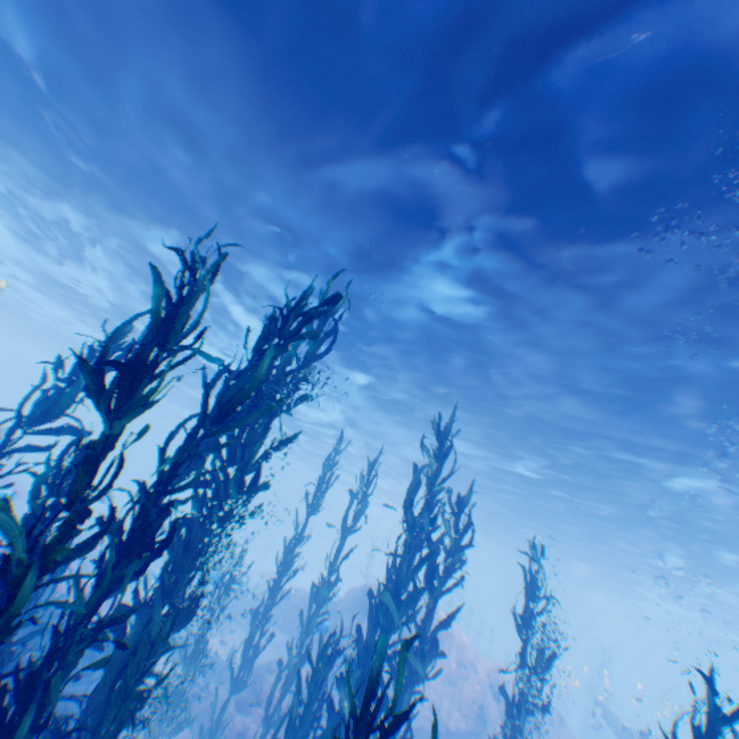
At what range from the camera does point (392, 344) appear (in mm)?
15491

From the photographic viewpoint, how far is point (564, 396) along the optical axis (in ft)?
45.8

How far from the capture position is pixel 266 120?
8843mm

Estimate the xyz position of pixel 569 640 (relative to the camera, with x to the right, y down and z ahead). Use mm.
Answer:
(22521, 30277, 48845)

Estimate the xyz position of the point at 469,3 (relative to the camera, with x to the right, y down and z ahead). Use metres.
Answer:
(1.39, -5.14, 5.73)

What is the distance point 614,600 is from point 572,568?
12113 mm

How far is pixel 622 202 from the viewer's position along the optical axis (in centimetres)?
740

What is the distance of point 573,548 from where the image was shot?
33.1m

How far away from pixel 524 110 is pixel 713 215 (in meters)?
3.65

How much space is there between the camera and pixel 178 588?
5361 mm

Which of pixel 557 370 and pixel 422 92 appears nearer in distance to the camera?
pixel 422 92

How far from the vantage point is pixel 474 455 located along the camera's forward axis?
22932 mm

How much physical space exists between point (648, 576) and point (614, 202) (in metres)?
34.0

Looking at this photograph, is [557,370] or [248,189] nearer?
[248,189]

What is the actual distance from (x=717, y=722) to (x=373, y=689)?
4.30m

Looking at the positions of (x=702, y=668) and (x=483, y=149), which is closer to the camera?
(x=483, y=149)

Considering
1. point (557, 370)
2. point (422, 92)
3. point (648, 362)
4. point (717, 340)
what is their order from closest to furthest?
1. point (422, 92)
2. point (717, 340)
3. point (648, 362)
4. point (557, 370)

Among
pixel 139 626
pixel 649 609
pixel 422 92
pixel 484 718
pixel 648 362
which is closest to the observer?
pixel 139 626

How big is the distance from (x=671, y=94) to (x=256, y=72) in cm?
701

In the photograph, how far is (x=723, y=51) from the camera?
203 inches

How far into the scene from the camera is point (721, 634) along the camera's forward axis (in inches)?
1590

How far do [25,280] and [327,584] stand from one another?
1159 inches

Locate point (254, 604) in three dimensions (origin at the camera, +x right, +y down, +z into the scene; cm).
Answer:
(-645, 1306, 2435)
